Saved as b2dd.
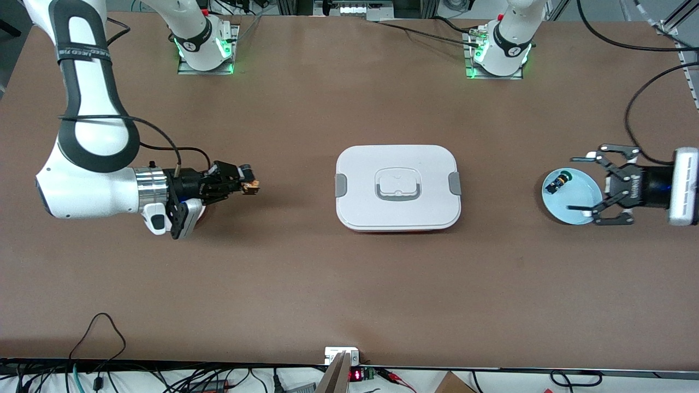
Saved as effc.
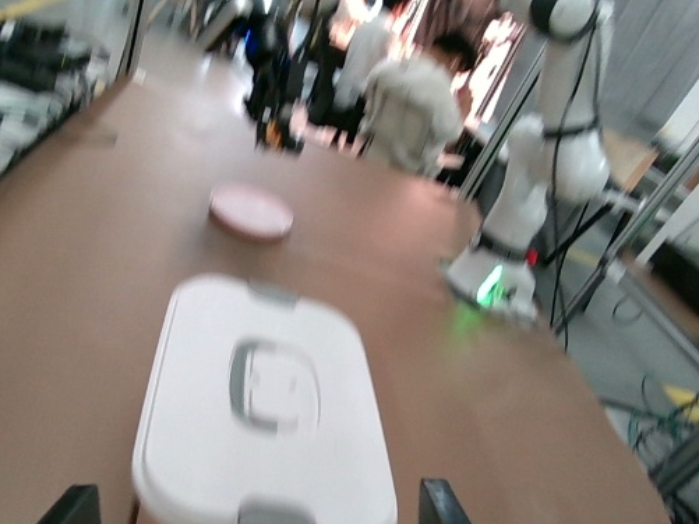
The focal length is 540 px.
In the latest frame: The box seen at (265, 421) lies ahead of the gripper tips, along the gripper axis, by 338 mm.
